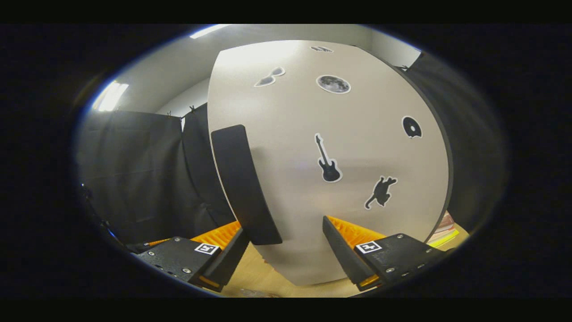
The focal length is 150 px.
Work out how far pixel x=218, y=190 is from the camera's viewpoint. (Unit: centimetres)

95.5 centimetres.

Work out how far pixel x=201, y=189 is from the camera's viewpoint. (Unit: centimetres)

93.4 centimetres.

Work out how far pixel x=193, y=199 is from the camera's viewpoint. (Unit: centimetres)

88.8 centimetres.

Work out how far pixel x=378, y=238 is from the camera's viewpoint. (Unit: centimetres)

8.0 centimetres.

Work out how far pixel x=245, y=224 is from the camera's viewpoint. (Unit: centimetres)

11.7 centimetres.

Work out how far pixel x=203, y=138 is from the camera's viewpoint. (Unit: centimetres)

96.3 centimetres.

